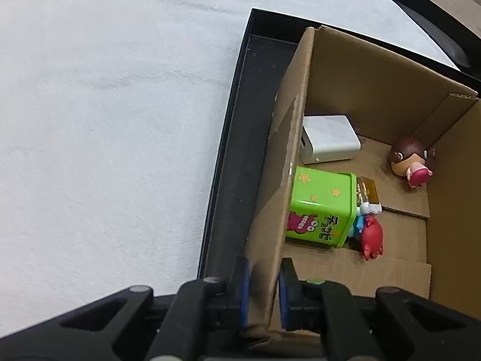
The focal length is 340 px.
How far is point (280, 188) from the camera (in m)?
0.16
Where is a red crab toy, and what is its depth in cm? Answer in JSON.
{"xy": [374, 239], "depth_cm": 22.7}
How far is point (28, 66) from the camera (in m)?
0.27
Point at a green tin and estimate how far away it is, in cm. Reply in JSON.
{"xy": [321, 207], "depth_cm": 20.2}
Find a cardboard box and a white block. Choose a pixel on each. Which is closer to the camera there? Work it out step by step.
Cardboard box: at (469, 200), depth: about 21.6 cm
White block: at (330, 139), depth: about 25.3 cm
Comparison: 21.6 < 25.3
Closer: cardboard box
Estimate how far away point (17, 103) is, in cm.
24.7
